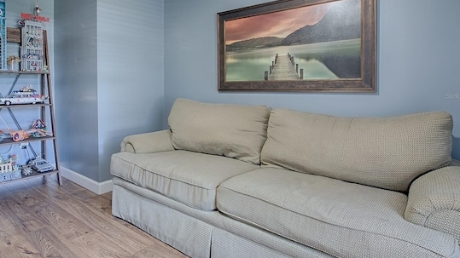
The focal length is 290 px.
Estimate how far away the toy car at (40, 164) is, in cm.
314.3
